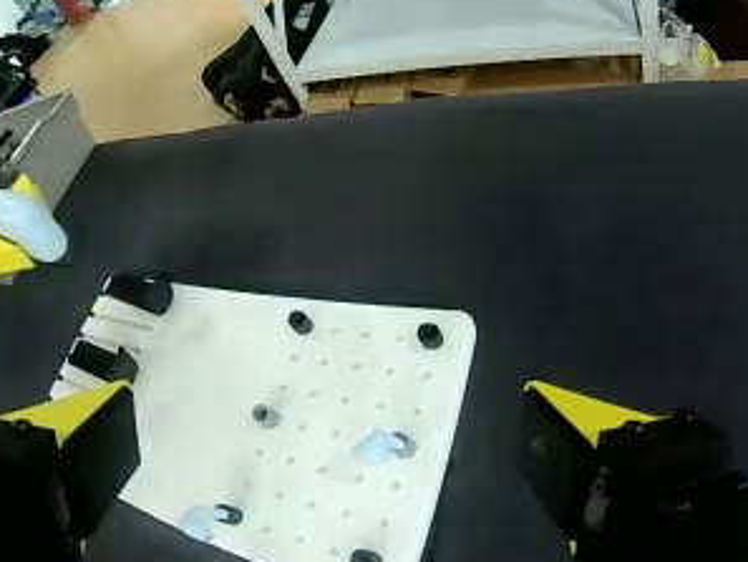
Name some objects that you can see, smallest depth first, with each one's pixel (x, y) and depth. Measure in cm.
1. cardboard box: [580, 71], 144.4 cm
2. cardboard box: [449, 81], 156.9 cm
3. cardboard box: [386, 89], 165.4 cm
4. cardboard box: [328, 99], 174.0 cm

